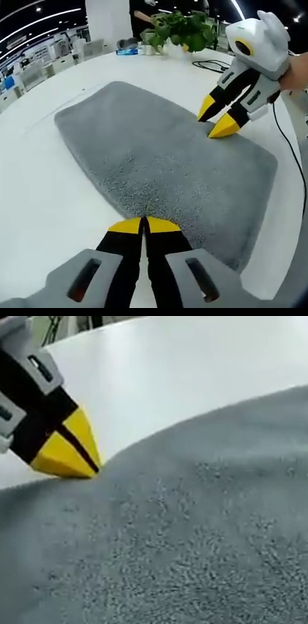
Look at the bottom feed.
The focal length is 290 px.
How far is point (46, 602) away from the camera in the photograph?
139 millimetres

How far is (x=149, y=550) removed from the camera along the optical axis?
152 mm

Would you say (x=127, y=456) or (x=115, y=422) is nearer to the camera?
(x=127, y=456)

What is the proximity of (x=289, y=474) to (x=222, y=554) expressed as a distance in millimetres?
73

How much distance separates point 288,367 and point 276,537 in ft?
0.931

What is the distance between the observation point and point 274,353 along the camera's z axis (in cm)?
38.2

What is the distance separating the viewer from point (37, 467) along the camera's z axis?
0.186m

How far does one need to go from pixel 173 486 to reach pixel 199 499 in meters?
0.020

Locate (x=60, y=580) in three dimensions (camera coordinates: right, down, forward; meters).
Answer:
(-0.054, 0.057, 0.147)

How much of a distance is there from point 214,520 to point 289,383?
0.231 metres

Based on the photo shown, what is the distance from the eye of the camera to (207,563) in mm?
138

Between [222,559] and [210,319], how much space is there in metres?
0.591

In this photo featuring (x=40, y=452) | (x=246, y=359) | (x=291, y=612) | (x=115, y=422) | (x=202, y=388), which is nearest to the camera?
(x=291, y=612)

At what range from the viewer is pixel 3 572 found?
160mm

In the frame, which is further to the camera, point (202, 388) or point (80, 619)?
point (202, 388)

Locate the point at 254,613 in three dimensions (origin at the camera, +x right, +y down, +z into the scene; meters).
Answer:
(0.043, 0.064, 0.114)

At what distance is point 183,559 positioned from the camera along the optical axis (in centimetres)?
14.3

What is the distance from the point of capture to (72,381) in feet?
1.289

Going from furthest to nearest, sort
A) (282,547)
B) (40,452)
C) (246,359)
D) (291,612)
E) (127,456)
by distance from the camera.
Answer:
(246,359) → (127,456) → (40,452) → (282,547) → (291,612)

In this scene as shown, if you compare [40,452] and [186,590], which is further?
[40,452]

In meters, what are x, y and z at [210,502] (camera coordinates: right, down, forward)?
(0.033, 0.019, 0.166)

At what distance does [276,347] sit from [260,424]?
10.54 inches

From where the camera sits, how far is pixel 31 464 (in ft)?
0.595
